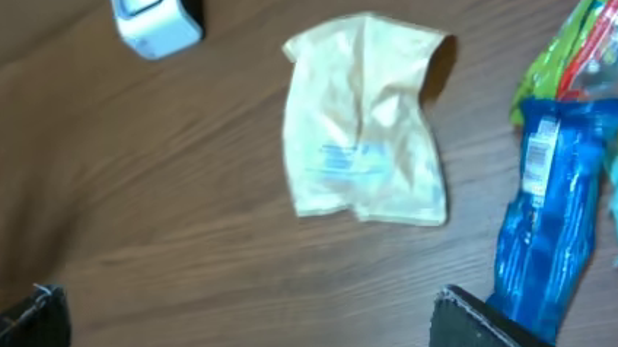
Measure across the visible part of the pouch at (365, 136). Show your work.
Real span ≈ 17.9 cm
Edge pixels: (364, 221), (367, 14)
Apparent span = √((367 - 364)² + (221 - 14)²) = 207 px
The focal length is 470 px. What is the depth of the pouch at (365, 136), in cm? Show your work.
Depth = focal length · real span / apparent span = 470 · 17.9 / 207 = 40.6 cm
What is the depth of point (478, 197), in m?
0.366
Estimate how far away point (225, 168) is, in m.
0.504
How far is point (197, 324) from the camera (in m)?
0.469
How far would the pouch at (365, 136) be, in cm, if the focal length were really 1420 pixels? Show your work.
Depth = focal length · real span / apparent span = 1420 · 17.9 / 207 = 122.8 cm
